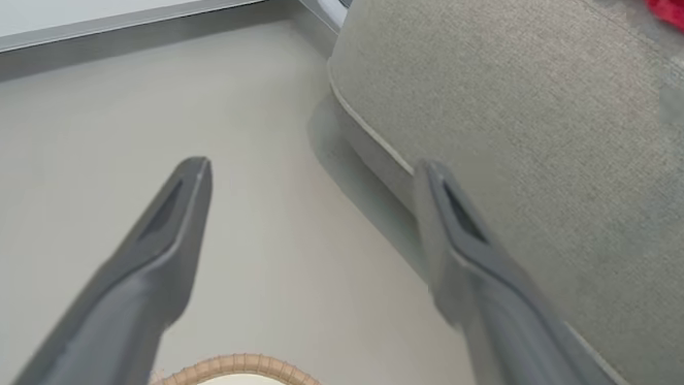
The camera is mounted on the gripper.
**How far back from the lens is the basket @ <234, 365>? No need to be exact.**
That's 31 cm.

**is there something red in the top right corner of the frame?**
Yes, a bit of something red shows in the top right corner.

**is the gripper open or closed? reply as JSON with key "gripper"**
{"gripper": "open"}

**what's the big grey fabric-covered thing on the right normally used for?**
It looks like upholstered furniture, normally used for sitting on.

**camera to the seat @ <669, 154> distance pls
No need to be exact.**
Roughly 35 cm from the viewpoint.

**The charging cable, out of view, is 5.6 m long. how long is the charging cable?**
The charging cable is 5.6 m long.

